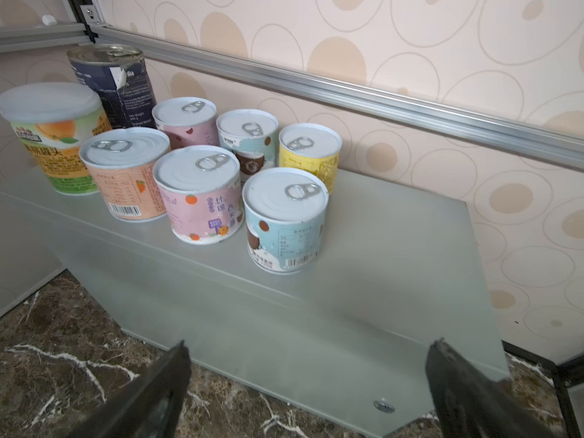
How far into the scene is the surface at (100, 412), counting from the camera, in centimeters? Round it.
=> 7
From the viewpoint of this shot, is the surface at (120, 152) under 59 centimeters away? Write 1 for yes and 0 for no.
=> 1
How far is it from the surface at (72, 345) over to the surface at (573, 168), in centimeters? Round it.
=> 91
